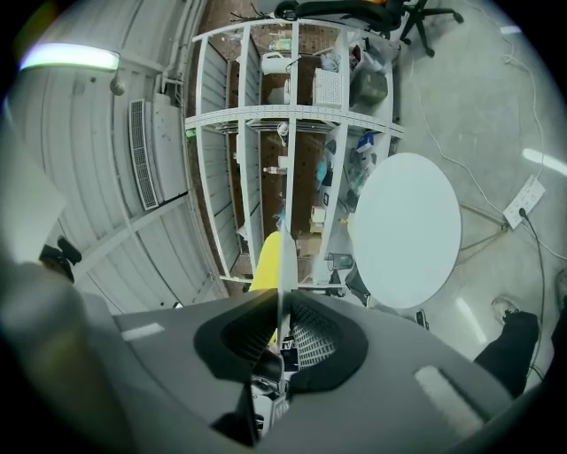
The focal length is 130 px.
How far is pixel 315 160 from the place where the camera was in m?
1.551

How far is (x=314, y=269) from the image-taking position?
1.741 metres

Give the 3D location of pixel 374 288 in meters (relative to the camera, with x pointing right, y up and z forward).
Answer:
(0.323, -0.231, 0.409)

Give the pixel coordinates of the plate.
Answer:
(281, 253)

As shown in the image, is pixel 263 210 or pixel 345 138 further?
pixel 263 210

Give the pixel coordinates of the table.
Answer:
(406,230)

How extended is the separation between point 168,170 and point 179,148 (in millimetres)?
354

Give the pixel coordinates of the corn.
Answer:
(265, 263)

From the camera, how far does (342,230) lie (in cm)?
176.1

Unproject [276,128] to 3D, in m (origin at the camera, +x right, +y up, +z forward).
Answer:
(-0.096, 1.103, 1.334)

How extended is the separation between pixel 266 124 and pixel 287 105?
601 millimetres

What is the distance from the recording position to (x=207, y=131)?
3.442 ft

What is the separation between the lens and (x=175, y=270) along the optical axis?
1812 millimetres

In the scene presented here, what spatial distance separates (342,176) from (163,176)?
2.136 m

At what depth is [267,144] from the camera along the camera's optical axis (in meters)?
1.488

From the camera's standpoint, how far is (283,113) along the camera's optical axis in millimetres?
850

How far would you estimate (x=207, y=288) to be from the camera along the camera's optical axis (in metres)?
2.692

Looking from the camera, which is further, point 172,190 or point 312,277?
point 312,277

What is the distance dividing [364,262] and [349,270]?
4.065ft

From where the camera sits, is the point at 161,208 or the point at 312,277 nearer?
the point at 161,208
